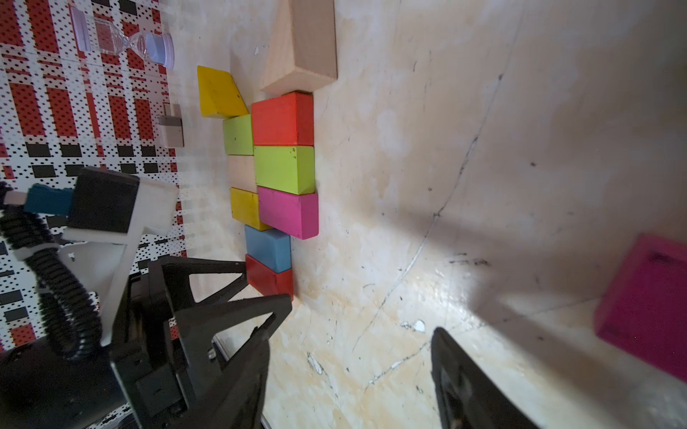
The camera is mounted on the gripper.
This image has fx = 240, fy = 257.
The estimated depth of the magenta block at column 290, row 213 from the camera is 16.9 cm.
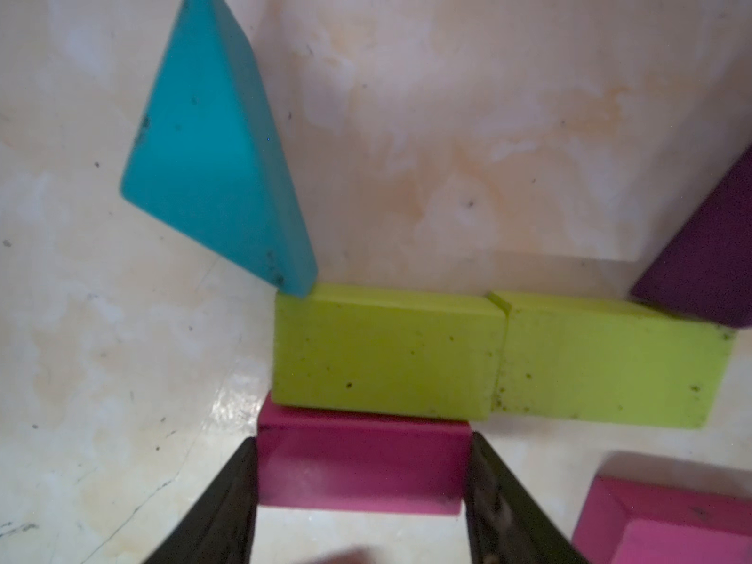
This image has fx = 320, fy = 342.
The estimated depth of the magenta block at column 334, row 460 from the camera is 8.9 cm.
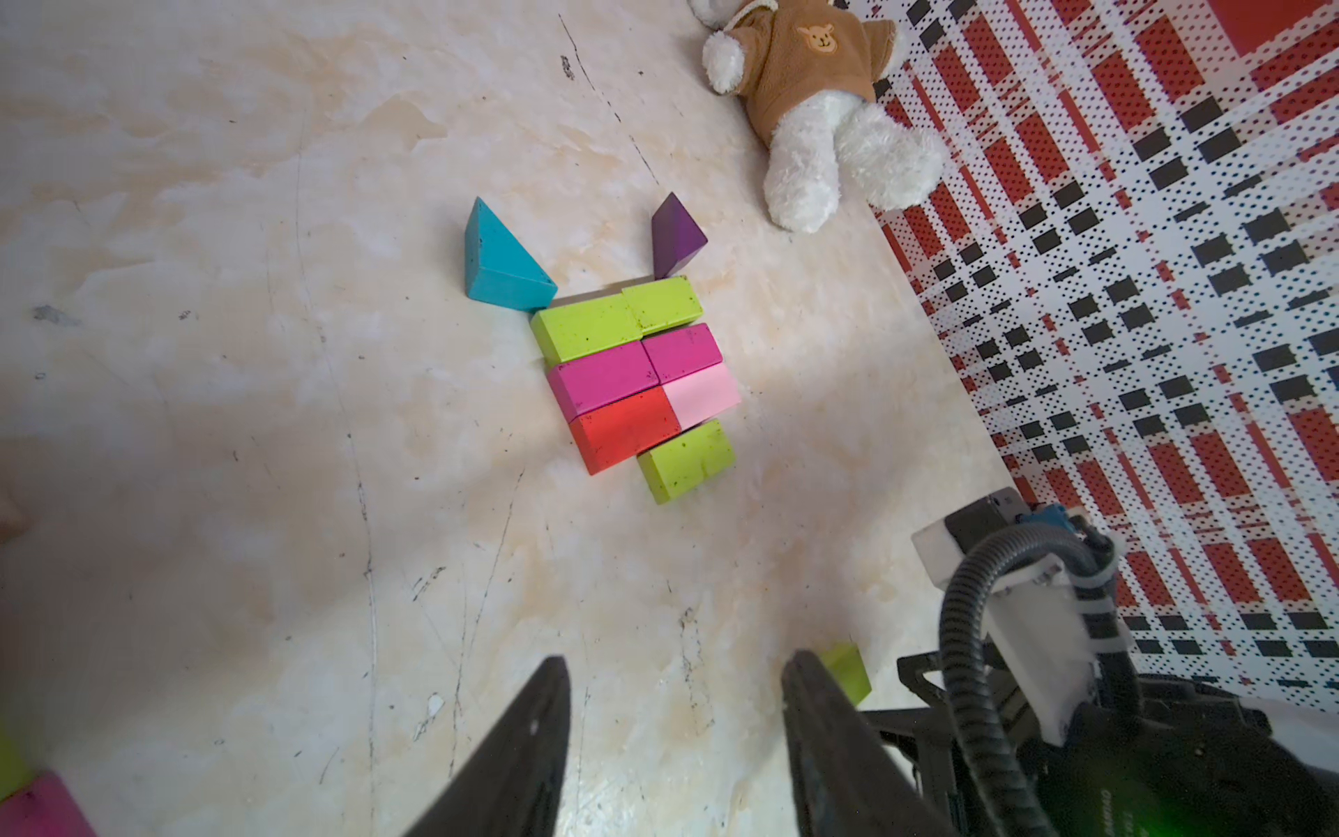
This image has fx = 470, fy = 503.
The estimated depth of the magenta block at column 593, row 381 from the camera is 26.2 cm.
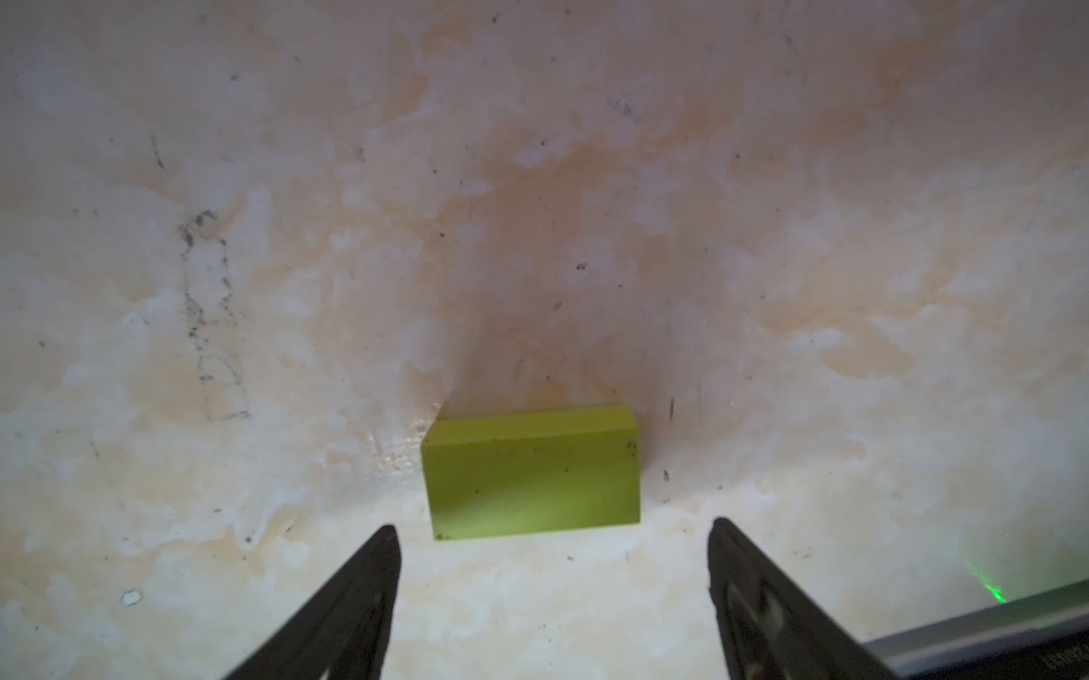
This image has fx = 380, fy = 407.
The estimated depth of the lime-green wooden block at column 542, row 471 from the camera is 10.5 cm.
